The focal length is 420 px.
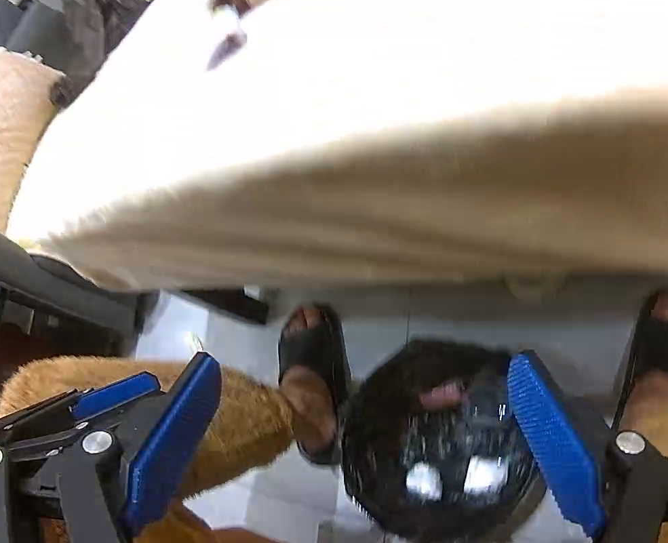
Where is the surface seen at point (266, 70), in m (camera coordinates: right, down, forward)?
(-0.045, -0.129, 0.245)

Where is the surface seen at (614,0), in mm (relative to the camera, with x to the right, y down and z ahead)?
(130, -126, 131)

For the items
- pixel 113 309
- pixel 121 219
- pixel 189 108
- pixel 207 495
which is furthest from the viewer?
pixel 113 309

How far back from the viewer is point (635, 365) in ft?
1.408

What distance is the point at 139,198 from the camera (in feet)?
0.923

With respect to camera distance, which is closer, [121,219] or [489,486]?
[121,219]

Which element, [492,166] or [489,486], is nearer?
[492,166]

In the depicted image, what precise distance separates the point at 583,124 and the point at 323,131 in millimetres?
119

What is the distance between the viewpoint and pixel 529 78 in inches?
5.64

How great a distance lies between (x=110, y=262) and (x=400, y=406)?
41.9 cm

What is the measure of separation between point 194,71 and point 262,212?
15.5 cm

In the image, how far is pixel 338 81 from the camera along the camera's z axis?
0.660 feet

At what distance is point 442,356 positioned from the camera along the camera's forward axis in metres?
0.486

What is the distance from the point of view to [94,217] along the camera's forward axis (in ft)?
1.084

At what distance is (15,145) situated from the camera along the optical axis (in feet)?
3.113

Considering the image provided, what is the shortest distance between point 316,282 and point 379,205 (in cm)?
16.8

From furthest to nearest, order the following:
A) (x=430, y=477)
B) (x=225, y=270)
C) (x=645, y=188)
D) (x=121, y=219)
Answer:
(x=430, y=477) > (x=225, y=270) > (x=121, y=219) > (x=645, y=188)

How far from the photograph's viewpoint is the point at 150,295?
1.062m

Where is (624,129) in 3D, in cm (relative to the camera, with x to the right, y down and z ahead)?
(11.8, -5.7, 13.2)

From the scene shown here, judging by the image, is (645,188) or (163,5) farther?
(163,5)

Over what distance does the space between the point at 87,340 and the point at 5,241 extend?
0.481 m

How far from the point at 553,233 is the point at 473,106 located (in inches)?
4.11

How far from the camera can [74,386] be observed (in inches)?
12.54
